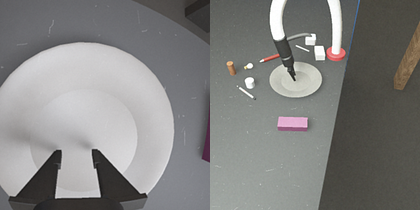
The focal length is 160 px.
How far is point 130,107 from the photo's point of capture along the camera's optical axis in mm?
178

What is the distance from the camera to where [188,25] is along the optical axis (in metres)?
1.273

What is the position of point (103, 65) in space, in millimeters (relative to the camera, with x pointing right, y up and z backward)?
(-1, 40, -158)

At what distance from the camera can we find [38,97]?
0.479ft

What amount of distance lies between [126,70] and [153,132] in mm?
81

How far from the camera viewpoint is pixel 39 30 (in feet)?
0.484

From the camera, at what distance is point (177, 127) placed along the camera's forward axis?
0.686 ft

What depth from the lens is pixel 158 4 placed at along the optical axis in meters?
1.160

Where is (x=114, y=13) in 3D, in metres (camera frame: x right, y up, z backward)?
(0.015, 0.112, -0.171)

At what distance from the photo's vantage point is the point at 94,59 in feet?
0.504

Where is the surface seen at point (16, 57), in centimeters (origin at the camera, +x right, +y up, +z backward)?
(-9.4, 5.2, -14.3)

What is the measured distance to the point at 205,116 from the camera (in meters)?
0.227

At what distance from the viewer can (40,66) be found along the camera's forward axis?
13.7cm
